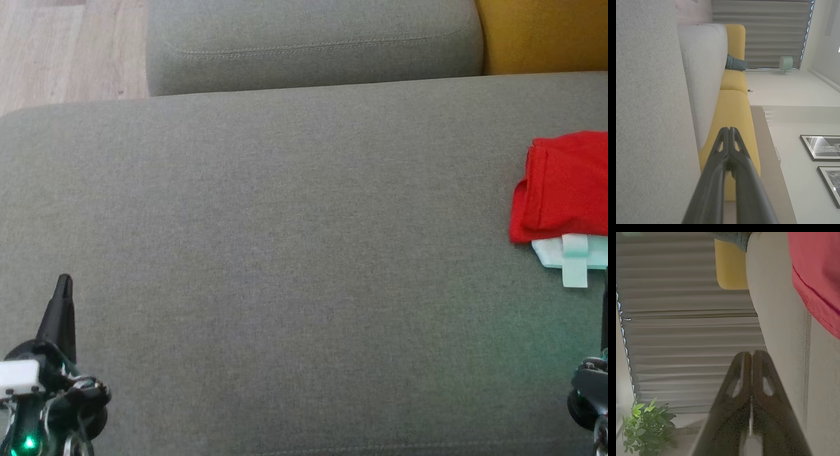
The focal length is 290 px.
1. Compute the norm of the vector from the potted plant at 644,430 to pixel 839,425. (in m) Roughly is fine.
3.7 meters
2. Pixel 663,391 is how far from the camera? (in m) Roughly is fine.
4.5 meters
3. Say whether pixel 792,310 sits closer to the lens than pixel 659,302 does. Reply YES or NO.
YES
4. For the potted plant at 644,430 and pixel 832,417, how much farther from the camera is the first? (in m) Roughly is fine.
3.3 meters
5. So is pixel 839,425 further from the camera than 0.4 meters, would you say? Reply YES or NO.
NO
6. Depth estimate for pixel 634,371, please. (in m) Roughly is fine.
4.4 meters
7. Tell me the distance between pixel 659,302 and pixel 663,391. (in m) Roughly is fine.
1.4 meters
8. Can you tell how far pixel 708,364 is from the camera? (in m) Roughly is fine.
4.3 meters
